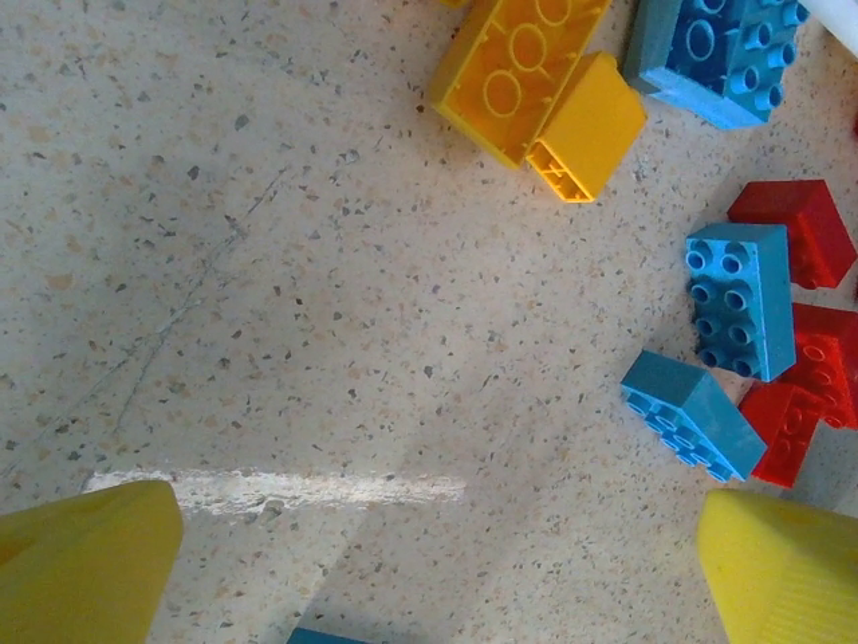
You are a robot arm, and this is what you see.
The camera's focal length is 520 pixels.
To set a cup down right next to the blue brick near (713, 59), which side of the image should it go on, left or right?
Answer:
right
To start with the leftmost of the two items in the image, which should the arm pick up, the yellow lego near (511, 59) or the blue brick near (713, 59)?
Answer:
the yellow lego
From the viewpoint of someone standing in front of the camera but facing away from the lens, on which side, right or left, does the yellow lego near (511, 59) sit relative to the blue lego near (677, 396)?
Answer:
left
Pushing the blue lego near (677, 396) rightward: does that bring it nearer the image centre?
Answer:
no
